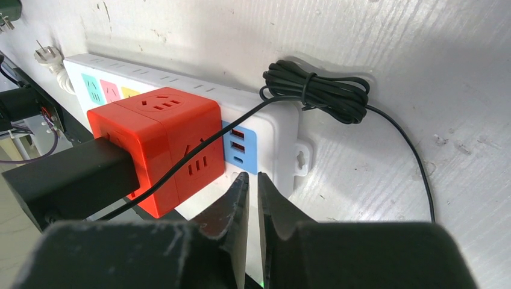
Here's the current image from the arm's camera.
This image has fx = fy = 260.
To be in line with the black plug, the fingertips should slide 0.088 meters to the left.
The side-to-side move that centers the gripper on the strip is 0.013 meters to the right.
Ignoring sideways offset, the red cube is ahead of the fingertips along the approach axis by 0.010 meters.
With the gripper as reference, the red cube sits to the left.
